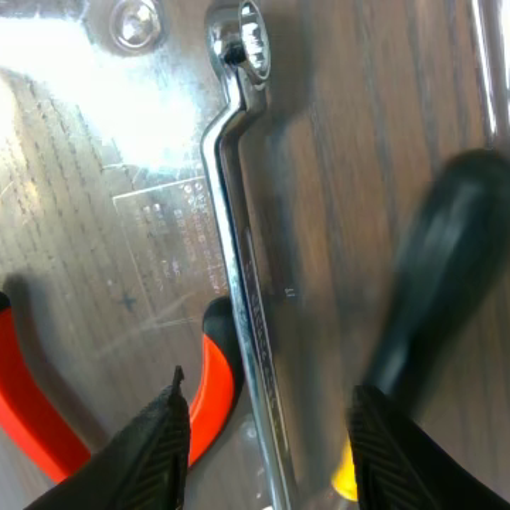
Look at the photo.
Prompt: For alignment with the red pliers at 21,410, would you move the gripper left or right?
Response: left

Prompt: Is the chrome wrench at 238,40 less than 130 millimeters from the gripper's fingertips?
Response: yes

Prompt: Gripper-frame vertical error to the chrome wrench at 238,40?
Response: 72 millimeters up

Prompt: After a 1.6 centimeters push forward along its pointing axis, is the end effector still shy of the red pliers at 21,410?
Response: yes

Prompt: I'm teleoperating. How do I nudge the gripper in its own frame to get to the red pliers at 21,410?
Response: 72 millimeters left, 26 millimeters down and 30 millimeters forward

